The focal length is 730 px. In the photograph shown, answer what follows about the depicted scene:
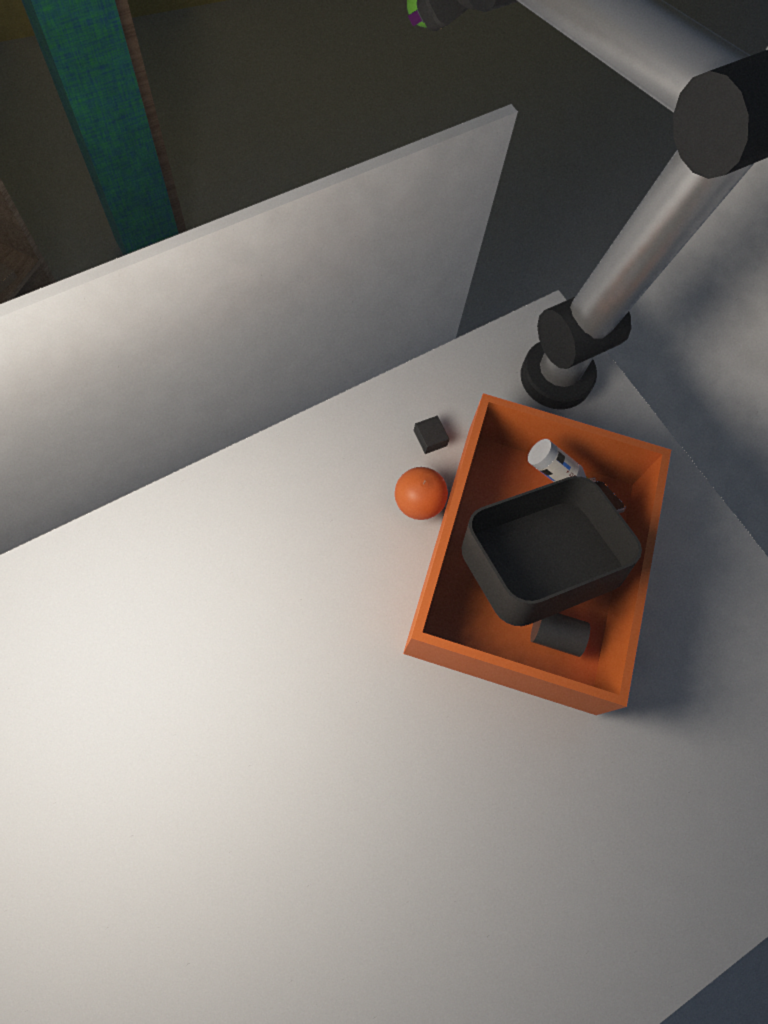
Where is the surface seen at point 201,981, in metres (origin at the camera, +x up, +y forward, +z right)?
(-0.598, 0.926, -0.232)

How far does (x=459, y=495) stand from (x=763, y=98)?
1.904 feet

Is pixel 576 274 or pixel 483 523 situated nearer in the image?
pixel 483 523

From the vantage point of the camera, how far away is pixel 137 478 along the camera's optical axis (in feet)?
5.300

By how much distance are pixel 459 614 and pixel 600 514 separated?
0.258 m

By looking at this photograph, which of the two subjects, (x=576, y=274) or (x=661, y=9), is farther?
(x=576, y=274)

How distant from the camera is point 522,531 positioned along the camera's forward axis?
1079 millimetres

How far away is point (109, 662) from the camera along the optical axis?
3.476 ft

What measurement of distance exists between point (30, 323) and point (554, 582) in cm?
85.0

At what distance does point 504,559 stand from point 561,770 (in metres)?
0.315

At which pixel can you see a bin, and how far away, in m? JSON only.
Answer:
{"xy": [549, 549], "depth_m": 1.063}

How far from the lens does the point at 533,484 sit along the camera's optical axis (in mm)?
1205

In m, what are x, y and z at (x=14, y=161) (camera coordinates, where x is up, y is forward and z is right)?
(1.215, 2.521, -1.280)

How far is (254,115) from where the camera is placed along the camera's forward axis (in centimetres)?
267.2

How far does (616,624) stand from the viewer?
1.076 metres

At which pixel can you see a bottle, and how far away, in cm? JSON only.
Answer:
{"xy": [553, 461], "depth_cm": 108.2}

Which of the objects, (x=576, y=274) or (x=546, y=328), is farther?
(x=576, y=274)

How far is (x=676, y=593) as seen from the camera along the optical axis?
3.795 feet

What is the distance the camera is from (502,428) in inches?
46.45
